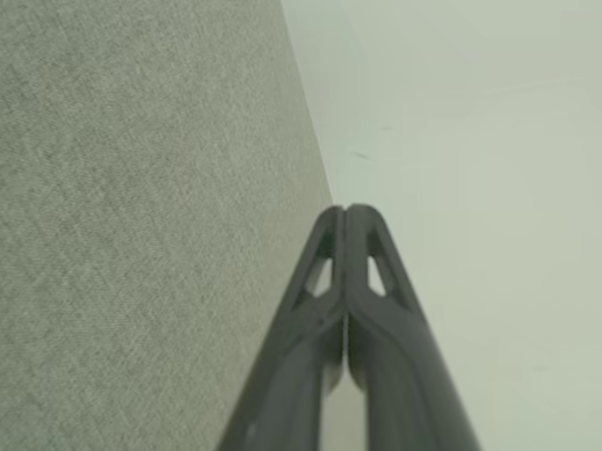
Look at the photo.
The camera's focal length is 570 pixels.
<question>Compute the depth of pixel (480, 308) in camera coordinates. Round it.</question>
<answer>28 inches</answer>
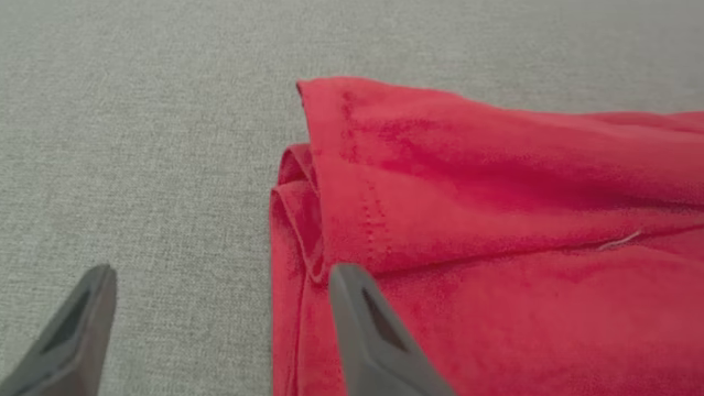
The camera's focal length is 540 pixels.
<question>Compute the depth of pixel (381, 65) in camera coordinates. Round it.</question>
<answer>11 inches</answer>
